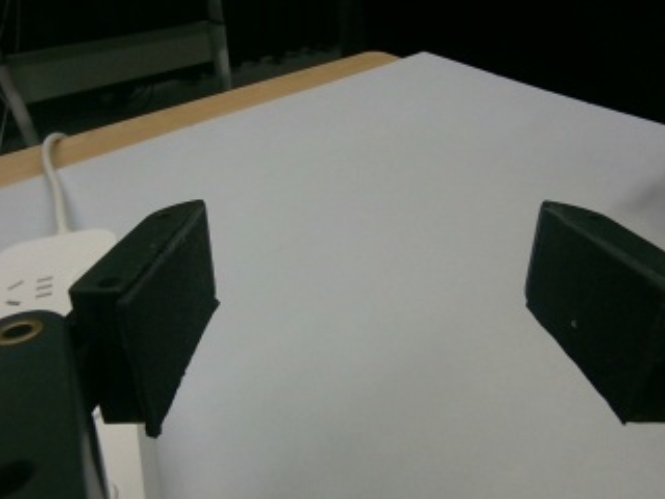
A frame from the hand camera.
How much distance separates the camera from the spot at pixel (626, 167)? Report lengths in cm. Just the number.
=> 42.9
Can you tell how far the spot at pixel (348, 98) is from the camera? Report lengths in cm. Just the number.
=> 54.3
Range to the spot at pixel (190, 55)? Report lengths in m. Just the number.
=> 1.699
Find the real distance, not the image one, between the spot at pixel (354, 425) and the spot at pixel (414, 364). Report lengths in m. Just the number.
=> 0.051
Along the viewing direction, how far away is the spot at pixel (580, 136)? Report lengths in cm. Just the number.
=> 47.9
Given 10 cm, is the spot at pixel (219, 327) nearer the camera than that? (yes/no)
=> No.
